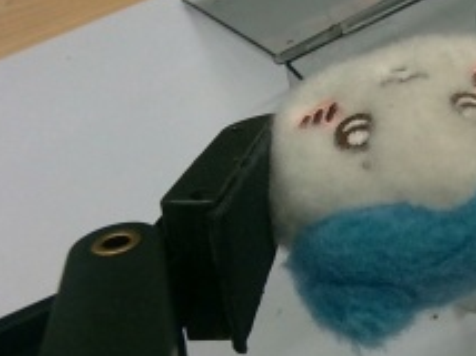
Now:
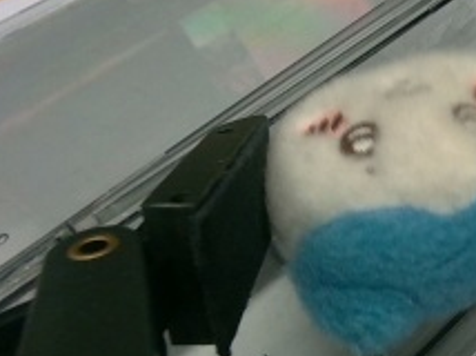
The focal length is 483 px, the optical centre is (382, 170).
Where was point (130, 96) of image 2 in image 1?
[317, 13]
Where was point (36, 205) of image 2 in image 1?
[269, 60]
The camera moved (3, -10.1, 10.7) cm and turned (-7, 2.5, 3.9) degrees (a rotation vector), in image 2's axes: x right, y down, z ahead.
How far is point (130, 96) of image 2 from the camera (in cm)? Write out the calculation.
In image 1: (317, 13)
Lens distortion: small
With the camera's turn undone = (317, 13) rotated by (7, -2.5, -3.9) degrees = (278, -51)
Shift in x = 278 - 130 = 148 px
Pixels from centre = 278 - 382 = -104 px
Depth = (focal length * move right - pixels from centre * move ahead) / shift = (483 * 3 - (-104) * 10.7) / 148 = (1449 - (-1112.8)) / 148 = 2561.8 / 148 = 17.3 cm
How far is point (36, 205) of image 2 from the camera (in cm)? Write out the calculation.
In image 1: (269, 60)
Lens distortion: small
With the camera's turn undone = (269, 60) rotated by (7, -2.5, -3.9) degrees = (232, 3)
Shift in y = 3 - 205 = -202 px
Pixels from centre = 3 - 170 = -167 px
Depth = (focal length * move down - pixels from centre * move ahead) / shift = (483 * (-10.1) - (-167) * 10.7) / (-202) = (-4878.3 - (-1786.9)) / (-202) = -3091.4 / (-202) = 15.3 cm
